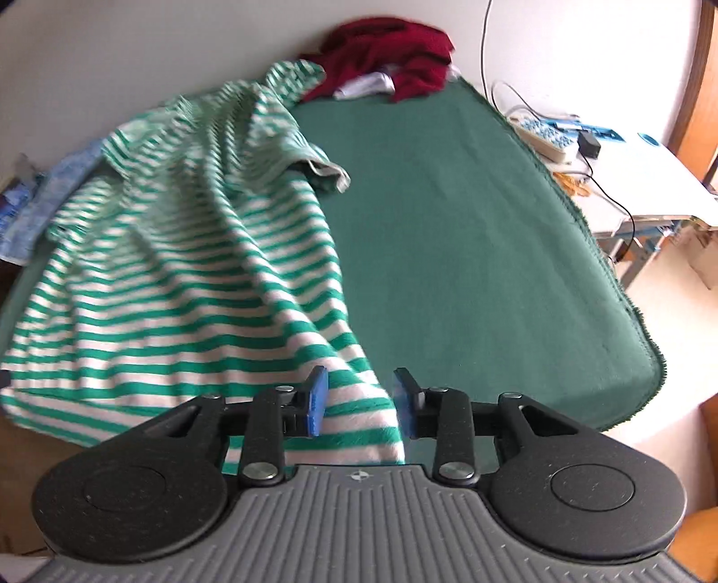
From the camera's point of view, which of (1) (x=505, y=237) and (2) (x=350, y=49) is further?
(2) (x=350, y=49)

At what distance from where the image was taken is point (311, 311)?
25.9 centimetres

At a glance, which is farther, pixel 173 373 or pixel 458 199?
pixel 458 199

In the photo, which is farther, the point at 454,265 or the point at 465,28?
the point at 465,28

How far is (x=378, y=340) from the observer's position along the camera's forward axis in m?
0.242

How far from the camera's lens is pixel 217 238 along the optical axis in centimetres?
31.6

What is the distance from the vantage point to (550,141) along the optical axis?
0.562m

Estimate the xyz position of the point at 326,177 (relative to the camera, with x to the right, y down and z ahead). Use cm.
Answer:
(-3.4, -13.3, 35.6)

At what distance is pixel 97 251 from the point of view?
340mm

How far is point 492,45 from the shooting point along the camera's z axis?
1.966ft

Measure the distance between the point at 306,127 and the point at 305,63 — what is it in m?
0.181

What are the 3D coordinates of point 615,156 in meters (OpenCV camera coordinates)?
(0.629, -0.342, 0.585)

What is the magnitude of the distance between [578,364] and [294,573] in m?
0.250

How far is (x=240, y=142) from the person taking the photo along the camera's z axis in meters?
0.437

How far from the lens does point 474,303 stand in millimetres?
253

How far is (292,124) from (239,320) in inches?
13.00

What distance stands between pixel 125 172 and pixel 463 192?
0.522 meters

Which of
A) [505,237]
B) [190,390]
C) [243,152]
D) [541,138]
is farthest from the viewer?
[541,138]

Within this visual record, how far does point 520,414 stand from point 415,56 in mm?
644

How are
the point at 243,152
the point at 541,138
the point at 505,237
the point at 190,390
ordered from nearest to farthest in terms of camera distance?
the point at 190,390
the point at 505,237
the point at 243,152
the point at 541,138

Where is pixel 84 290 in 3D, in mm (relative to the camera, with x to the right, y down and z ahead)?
(-314, -8, 293)

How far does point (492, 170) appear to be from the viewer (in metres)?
0.357

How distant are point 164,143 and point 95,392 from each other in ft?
1.460
